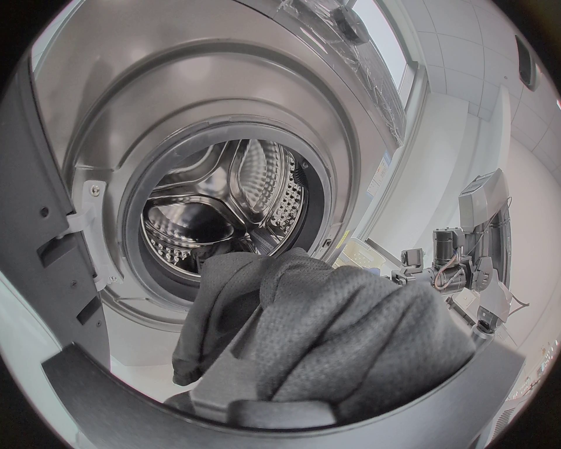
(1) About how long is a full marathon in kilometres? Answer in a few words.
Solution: About 42 kilometres
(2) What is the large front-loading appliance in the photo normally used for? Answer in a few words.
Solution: Washing clothes
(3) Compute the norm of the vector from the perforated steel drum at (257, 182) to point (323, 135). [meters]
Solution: 0.351
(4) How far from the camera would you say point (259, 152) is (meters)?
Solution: 0.453
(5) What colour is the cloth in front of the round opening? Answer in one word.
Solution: Grey
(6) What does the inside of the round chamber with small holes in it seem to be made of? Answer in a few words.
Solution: Shiny metal
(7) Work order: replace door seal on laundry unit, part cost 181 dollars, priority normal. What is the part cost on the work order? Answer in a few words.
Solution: 181 dollars
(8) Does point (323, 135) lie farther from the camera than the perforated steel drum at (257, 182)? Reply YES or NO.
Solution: NO
